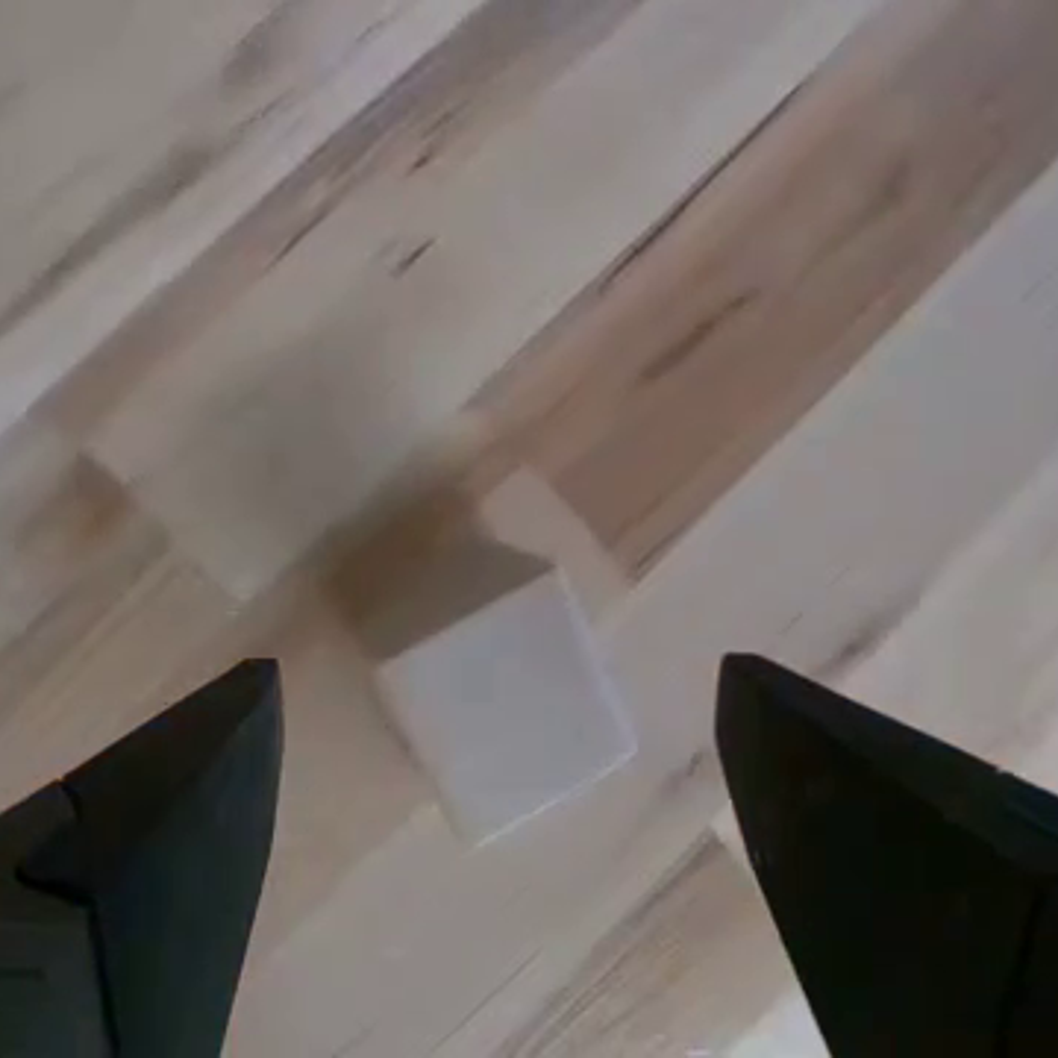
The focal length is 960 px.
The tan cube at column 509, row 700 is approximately 3.0 centimetres in width.
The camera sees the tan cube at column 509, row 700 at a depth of 13.2 centimetres.
